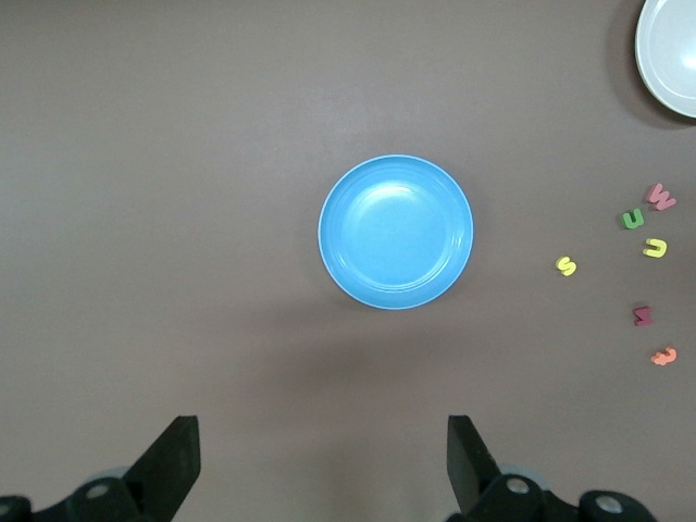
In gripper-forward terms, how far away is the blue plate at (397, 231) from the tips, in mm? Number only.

400

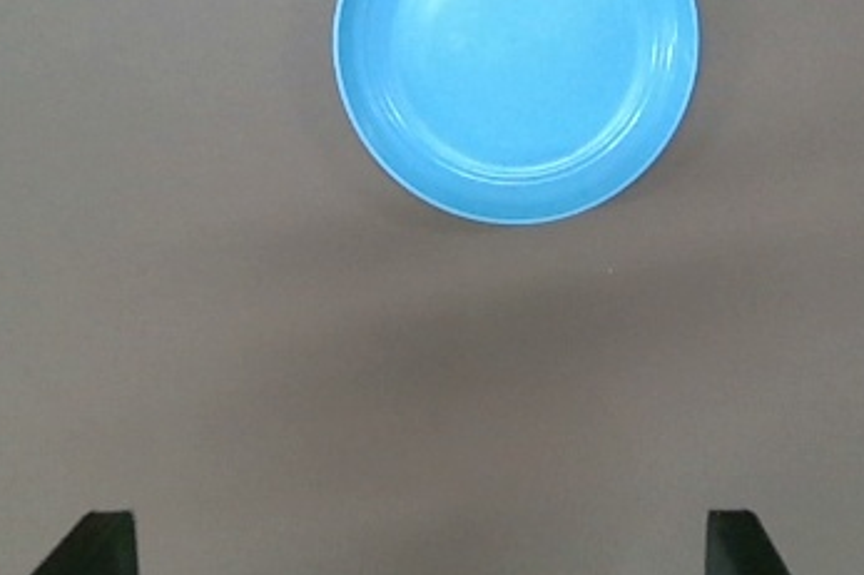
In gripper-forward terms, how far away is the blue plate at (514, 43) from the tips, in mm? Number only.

386

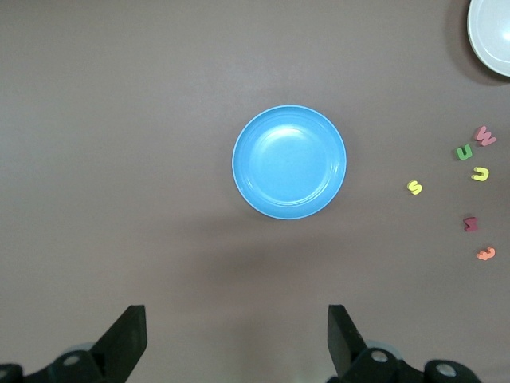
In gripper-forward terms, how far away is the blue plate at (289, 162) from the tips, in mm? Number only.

398

